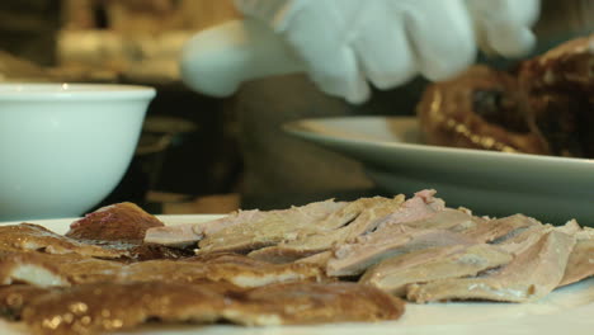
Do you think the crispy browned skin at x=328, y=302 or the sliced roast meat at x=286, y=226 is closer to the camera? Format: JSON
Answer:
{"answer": "crispy browned skin"}
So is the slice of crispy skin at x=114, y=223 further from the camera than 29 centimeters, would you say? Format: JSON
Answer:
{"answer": true}
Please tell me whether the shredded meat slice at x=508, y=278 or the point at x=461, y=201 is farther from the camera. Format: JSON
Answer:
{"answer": "point at x=461, y=201"}
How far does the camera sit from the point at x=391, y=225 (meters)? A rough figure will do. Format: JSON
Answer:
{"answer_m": 0.45}
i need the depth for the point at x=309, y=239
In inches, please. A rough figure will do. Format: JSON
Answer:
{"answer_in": 18}
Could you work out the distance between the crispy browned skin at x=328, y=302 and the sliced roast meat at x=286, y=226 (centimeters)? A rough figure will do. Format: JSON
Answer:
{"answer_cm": 8}
